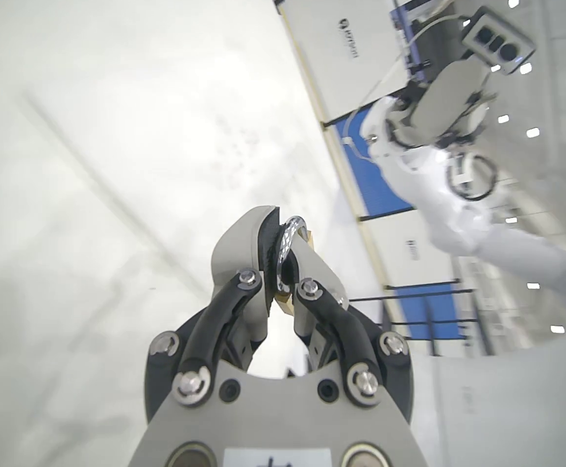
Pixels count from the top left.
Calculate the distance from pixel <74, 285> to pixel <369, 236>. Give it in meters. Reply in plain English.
The vector from pixel <74, 285> to pixel <369, 236> has a length of 4.301 m.
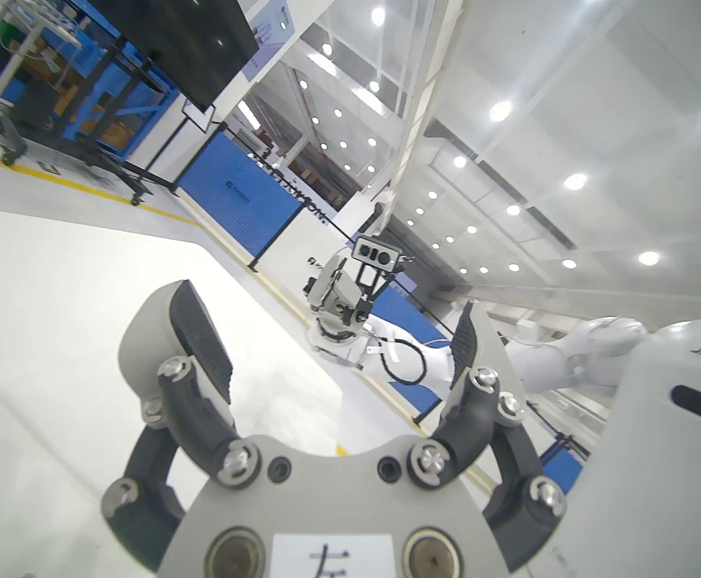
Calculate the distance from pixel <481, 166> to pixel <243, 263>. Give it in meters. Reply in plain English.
The vector from pixel <481, 166> to pixel <243, 263> has a length of 3.849 m.
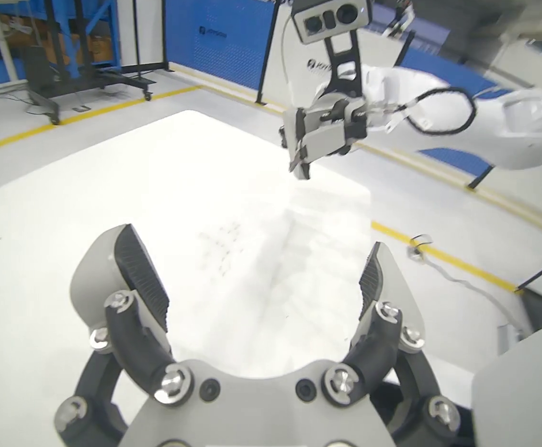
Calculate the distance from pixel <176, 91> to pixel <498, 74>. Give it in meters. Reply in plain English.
The vector from pixel <176, 91> to pixel <498, 74> has a length of 3.755 m.
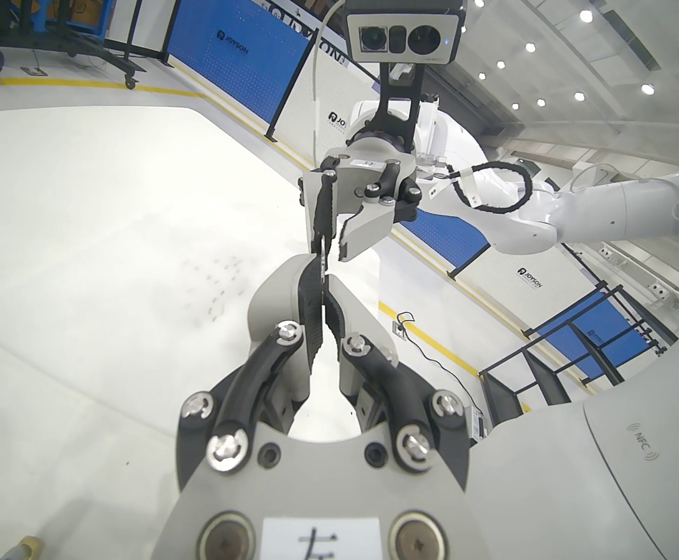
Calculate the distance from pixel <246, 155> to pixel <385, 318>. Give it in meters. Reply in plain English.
The vector from pixel <246, 155> to pixel <385, 318> has a length of 1.574 m.
